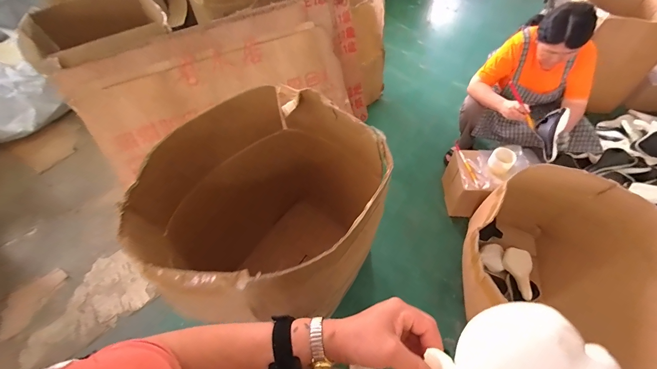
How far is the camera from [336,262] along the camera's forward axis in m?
0.70

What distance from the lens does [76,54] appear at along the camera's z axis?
1311mm

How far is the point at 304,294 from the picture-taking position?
2.248 feet

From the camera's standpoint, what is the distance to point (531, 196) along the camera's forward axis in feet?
4.46

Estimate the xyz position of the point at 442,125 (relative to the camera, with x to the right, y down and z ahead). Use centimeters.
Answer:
(74.7, -38.8, 195.7)

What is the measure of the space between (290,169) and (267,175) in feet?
0.37

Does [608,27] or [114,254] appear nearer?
[114,254]

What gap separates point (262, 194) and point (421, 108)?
48.76 inches

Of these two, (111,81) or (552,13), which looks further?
(111,81)

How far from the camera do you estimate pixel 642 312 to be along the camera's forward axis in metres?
1.01

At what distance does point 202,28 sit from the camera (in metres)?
1.35

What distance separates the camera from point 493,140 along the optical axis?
5.255ft

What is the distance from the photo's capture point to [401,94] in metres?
2.06

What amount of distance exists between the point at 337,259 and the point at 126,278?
4.311 feet

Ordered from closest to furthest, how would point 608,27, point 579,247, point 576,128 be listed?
point 579,247, point 576,128, point 608,27

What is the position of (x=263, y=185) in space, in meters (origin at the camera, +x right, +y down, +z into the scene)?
(-0.306, 0.006, 1.414)

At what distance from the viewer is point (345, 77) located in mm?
1824

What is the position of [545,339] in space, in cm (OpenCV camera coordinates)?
(18.0, 12.8, 24.7)

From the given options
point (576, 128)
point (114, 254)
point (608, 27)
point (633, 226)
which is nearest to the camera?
point (633, 226)

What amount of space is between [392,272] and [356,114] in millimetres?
1002

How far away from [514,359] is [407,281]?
1188mm

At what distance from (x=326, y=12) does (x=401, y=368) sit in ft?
5.31
